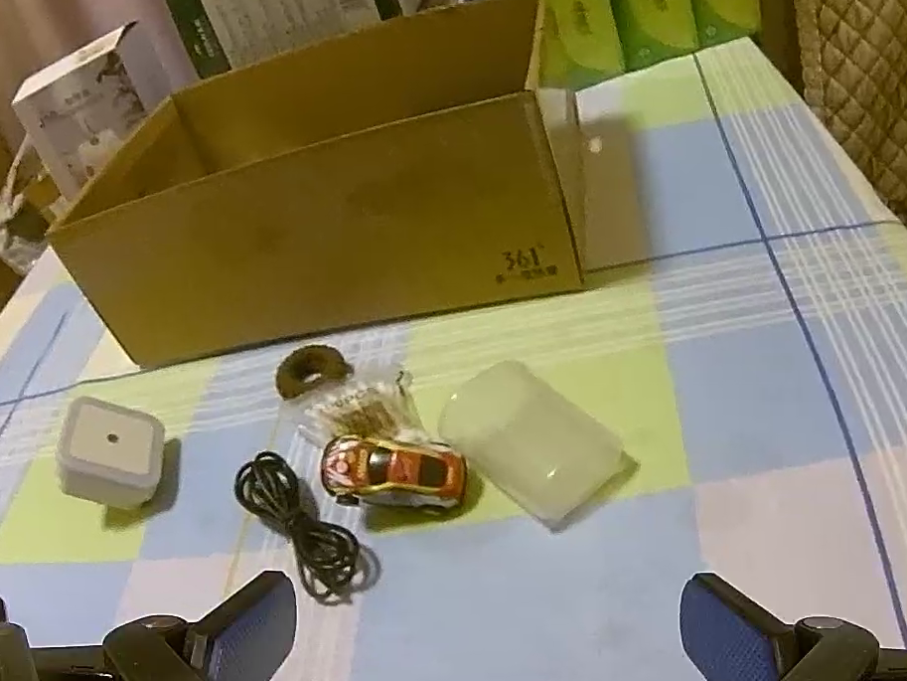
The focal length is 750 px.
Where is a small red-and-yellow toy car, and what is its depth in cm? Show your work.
Position in the image: (361, 470)
Opposite edges: (320, 468), (466, 476)
Size in pixels = sqrt((466 - 320)**2 + (476 - 468)**2) = 146 px
Physical size ~ 6.7 cm
Depth = focal length * physical size / size in pixels = 750 * 6.7 / 146 = 34.4 cm
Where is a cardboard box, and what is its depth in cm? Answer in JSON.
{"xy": [393, 169], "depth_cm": 38.2}
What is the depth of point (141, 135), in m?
0.526
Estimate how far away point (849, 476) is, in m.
0.296
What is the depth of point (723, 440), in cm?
33.1
